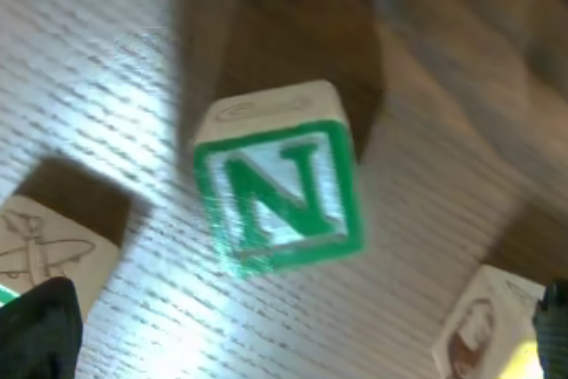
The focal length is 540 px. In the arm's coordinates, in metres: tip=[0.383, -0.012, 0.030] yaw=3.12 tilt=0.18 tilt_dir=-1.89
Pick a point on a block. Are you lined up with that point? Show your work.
Block: pixel (272, 144)
Where the gripper would land: (296, 272)
Offset right in the picture ≈ -0.005 m
Offset up in the picture ≈ 0.027 m
Picture right, in the arm's axes = (cos(yaw), sin(yaw)) = (cos(3.12), sin(3.12)) = (-1.000, 0.022)
Picture up, in the arm's axes = (-sin(yaw), cos(yaw)) = (-0.022, -1.000)
Move = offset right · picture right + offset up · picture up = -0.005 · (-1.000, 0.022) + 0.027 · (-0.022, -1.000) = (0.004, -0.027) m
Target = tip + move = (0.383, -0.012) + (0.004, -0.027) = (0.387, -0.039) m
Length of the move = √(0.004² + (-0.027)²) = 0.027 m
Lined up (within 0.02 m)? 0.027 ≥ 0.02, so no
